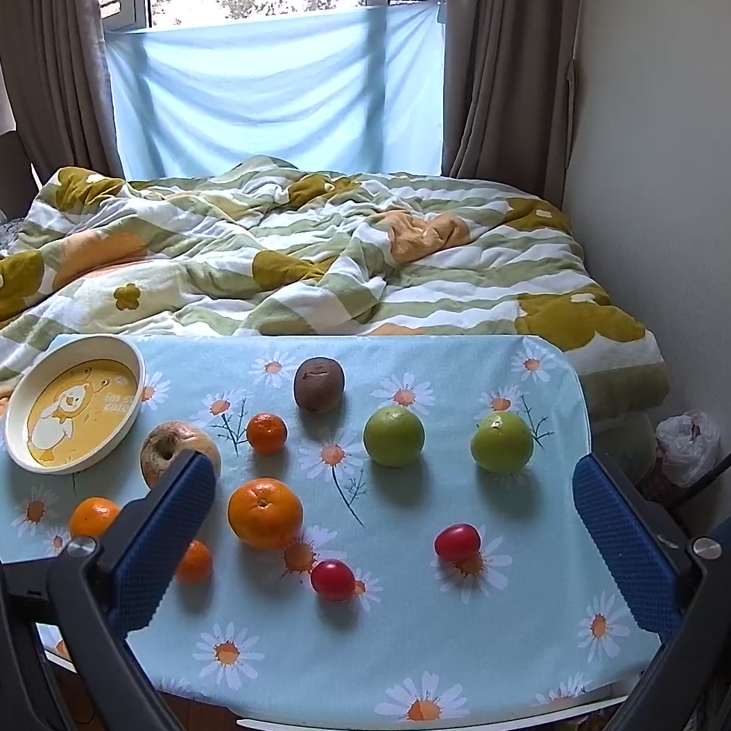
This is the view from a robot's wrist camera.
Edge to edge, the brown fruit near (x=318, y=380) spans five centimetres.
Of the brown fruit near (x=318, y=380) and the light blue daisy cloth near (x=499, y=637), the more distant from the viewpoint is the brown fruit.
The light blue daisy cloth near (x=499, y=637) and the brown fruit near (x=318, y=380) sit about twenty-eight centimetres from each other.
